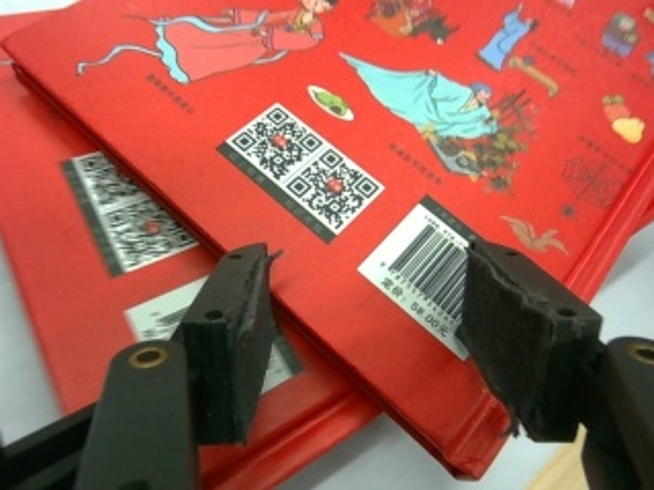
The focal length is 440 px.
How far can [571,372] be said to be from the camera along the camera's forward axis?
0.242 feet

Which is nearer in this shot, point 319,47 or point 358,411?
point 358,411

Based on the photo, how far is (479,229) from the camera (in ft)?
0.525

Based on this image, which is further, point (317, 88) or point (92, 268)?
point (317, 88)

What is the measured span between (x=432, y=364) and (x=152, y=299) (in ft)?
0.263

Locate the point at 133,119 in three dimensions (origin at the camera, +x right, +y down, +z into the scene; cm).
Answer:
(-7.1, -4.6, 16.3)

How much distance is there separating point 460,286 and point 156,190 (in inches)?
4.08

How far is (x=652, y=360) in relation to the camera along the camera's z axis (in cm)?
6.5

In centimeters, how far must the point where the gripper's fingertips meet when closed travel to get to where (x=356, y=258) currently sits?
3.0

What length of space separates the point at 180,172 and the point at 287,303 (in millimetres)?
64

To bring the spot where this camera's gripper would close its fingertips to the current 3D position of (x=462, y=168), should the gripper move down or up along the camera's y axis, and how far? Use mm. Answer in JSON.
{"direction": "up", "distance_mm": 37}

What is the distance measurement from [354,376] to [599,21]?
0.212 metres

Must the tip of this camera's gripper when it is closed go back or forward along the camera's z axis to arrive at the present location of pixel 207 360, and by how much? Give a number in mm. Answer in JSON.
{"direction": "back", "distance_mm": 42}

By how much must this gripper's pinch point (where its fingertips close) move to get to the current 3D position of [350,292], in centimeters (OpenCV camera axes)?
(-0.5, 0.8, 2.0)

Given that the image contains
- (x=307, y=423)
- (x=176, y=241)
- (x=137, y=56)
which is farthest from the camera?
(x=137, y=56)

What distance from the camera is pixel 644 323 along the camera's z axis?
20.7cm

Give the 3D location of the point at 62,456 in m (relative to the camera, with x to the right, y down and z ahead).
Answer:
(-0.039, 0.031, 0.065)

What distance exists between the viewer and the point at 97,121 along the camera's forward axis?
6.26 inches

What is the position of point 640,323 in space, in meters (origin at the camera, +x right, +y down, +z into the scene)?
(0.148, 0.037, 0.206)

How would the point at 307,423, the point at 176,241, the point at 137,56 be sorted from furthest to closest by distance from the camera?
the point at 137,56, the point at 176,241, the point at 307,423

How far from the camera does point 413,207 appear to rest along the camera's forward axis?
6.35 inches

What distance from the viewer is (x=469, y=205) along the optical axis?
0.543 ft

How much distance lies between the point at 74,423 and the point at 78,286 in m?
0.067

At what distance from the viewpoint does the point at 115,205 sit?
0.496ft

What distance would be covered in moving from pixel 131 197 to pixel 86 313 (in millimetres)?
52

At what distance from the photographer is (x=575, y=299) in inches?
3.06

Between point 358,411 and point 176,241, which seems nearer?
point 358,411
